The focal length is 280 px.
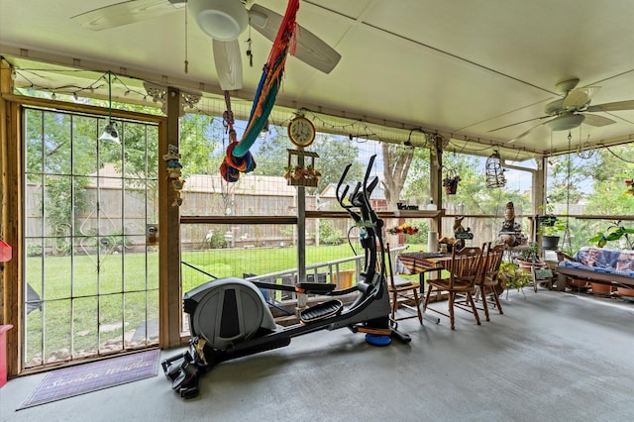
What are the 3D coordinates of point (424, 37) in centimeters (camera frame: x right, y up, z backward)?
(82, 132, -212)

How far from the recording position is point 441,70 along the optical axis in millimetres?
2623

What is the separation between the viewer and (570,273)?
4.80 metres

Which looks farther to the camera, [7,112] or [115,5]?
[7,112]

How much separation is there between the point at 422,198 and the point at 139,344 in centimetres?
422

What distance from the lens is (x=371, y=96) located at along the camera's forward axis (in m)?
3.26

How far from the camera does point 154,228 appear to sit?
9.08 feet

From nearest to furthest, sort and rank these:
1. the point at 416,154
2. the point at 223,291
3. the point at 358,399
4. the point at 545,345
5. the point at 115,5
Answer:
1. the point at 115,5
2. the point at 358,399
3. the point at 223,291
4. the point at 545,345
5. the point at 416,154

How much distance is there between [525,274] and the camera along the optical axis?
172 inches

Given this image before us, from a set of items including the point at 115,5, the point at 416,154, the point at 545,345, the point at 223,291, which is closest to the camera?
the point at 115,5

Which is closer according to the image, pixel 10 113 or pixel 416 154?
pixel 10 113

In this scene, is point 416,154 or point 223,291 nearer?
point 223,291

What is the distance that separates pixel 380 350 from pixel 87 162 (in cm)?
335

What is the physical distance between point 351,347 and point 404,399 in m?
0.87

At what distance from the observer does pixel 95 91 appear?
9.09ft

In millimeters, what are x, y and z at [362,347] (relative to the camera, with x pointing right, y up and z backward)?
(458, -1384, -2828)

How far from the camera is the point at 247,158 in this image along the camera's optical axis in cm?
219

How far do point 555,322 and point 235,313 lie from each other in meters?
3.85

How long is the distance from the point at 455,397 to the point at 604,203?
552 cm

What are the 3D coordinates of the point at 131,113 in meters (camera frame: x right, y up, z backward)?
(-1.78, 0.94, -2.67)

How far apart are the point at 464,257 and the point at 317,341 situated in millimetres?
2072

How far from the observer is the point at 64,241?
2.55 metres

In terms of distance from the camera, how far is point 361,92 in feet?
10.3
